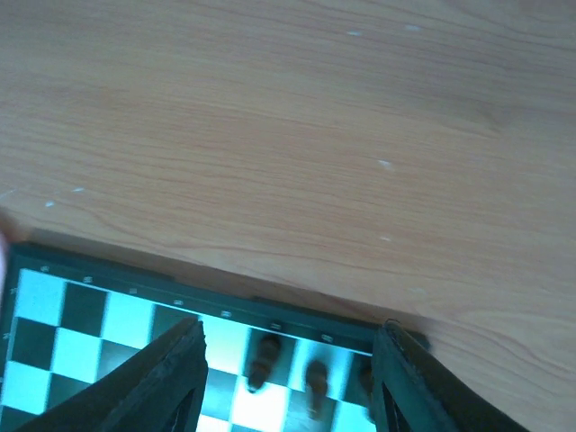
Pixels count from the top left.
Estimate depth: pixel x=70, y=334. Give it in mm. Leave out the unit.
231

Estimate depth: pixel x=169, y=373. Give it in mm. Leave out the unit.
68

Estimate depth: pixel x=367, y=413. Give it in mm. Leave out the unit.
209

